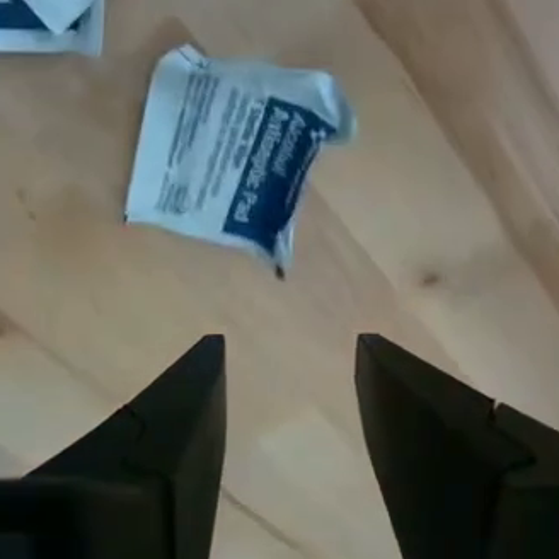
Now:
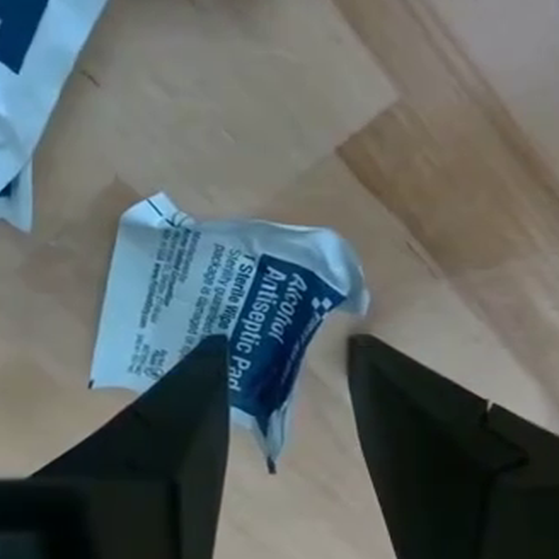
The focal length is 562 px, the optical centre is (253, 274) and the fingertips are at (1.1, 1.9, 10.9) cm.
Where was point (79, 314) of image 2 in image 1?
[124, 143]
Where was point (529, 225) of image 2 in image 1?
[497, 69]
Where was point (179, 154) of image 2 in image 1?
out of view
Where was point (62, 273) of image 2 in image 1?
[114, 104]
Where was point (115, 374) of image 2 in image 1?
[144, 210]
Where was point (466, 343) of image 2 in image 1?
[437, 168]
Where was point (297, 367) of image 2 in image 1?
[298, 192]
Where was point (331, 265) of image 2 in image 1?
[325, 101]
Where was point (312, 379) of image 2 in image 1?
[313, 197]
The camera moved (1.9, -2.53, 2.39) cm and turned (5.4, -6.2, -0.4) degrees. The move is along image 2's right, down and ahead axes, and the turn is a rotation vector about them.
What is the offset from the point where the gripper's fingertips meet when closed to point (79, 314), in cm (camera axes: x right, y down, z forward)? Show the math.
Match in image 1: (124, 143)
Lens distortion: small
Without the rotation = (124, 143) rotated by (-5.4, 6.2, 0.4) degrees = (189, 199)
Shift in y = 199 - 314 = -115 px
Pixels from centre = 199 - 274 = -75 px
Depth = (focal length * move down - pixels from centre * move ahead) / shift = (562 * (-2.53) - (-75) * 2.39) / (-115) = (-1421.86 - (-179.25)) / (-115) = -1242.61 / (-115) = 10.8 cm
Right of the camera = (x - centre x) * depth / focal length = (79 - 253) * 10.8 / 562 = -3.3 cm
Down from the camera = (y - centre y) * depth / focal length = (314 - 274) * 10.8 / 562 = 0.8 cm
From the fingertips = (right, down, depth) - fingertips = (-3.3, 0.8, 10.8) - (1.1, 1.9, 10.9) = (-4.4, -1.1, -0.1) cm
Is that point where the fingertips would close? maybe
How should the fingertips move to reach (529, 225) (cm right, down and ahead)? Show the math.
Match in image 1: (497, 69)
Lens distortion: small
Without the rotation = (497, 69) rotated by (-5.4, 6.2, 0.4) degrees = (566, 120)
Shift in y = 120 - 225 = -105 px
Pixels from centre = 120 - 274 = -154 px
Depth = (focal length * move down - pixels from centre * move ahead) / shift = (562 * (-2.53) - (-154) * 2.39) / (-105) = (-1421.86 - (-368.06)) / (-105) = -1053.8 / (-105) = 10.0 cm
Right of the camera = (x - centre x) * depth / focal length = (529 - 253) * 10.0 / 562 = 4.9 cm
Down from the camera = (y - centre y) * depth / focal length = (225 - 274) * 10.0 / 562 = -0.9 cm
From the fingertips = (right, down, depth) - fingertips = (4.9, -0.9, 10.0) - (1.1, 1.9, 10.9) = (3.8, -2.8, -0.9) cm
Is that point where the fingertips would close? no
